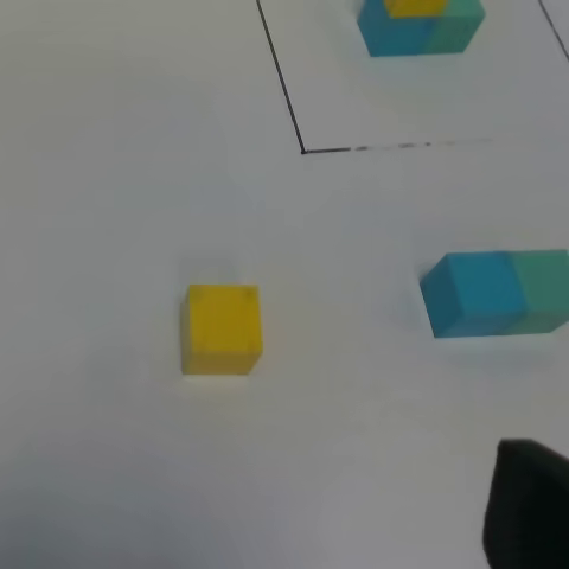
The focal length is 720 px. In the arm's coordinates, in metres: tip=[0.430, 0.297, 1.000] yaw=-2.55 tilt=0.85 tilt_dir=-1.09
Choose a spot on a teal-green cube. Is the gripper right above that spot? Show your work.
Teal-green cube: pixel (541, 269)
Spot straight below the gripper: below the picture
Error right in the picture ≈ 0.238 m
Error up in the picture ≈ 0.171 m
Picture right, in the arm's axes = (cos(yaw), sin(yaw)) = (cos(-2.55), sin(-2.55)) = (-0.830, -0.558)
Picture up, in the arm's axes = (-sin(yaw), cos(yaw)) = (0.558, -0.830)
Move = error right · picture right + error up · picture up = 0.238 · (-0.830, -0.558) + 0.171 · (0.558, -0.830) = (-0.102, -0.275) m
Goal = tip + move = (0.430, 0.297) + (-0.102, -0.275) = (0.328, 0.022) m
Distance to move = √((-0.102)² + (-0.275)²) = 0.293 m
Lined up (within 0.02 m)? 0.293 ≥ 0.02, so no
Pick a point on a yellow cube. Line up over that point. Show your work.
Yellow cube: pixel (222, 343)
Spot straight below the gripper: below the picture
Error right in the picture ≈ 0.041 m
Error up in the picture ≈ 0.115 m
Picture right, in the arm's axes = (cos(yaw), sin(yaw)) = (cos(-2.55), sin(-2.55)) = (-0.830, -0.558)
Picture up, in the arm's axes = (-sin(yaw), cos(yaw)) = (0.558, -0.830)
Move = error right · picture right + error up · picture up = 0.041 · (-0.830, -0.558) + 0.115 · (0.558, -0.830) = (0.030, -0.118) m
Goal = tip + move = (0.430, 0.297) + (0.030, -0.118) = (0.460, 0.179) m
Distance to move = √(0.030² + (-0.118)²) = 0.122 m
Lined up before the move (within 0.02 m)? 0.122 ≥ 0.02, so no
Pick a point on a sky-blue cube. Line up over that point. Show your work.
Sky-blue cube: pixel (472, 295)
Spot straight below the gripper: below the picture
Error right in the picture ≈ 0.191 m
Error up in the picture ≈ 0.152 m
Picture right, in the arm's axes = (cos(yaw), sin(yaw)) = (cos(-2.55), sin(-2.55)) = (-0.830, -0.558)
Picture up, in the arm's axes = (-sin(yaw), cos(yaw)) = (0.558, -0.830)
Move = error right · picture right + error up · picture up = 0.191 · (-0.830, -0.558) + 0.152 · (0.558, -0.830) = (-0.074, -0.233) m
Goal = tip + move = (0.430, 0.297) + (-0.074, -0.233) = (0.356, 0.064) m
Distance to move = √((-0.074)² + (-0.233)²) = 0.244 m
Lined up before the move (within 0.02 m)? 0.244 ≥ 0.02, so no
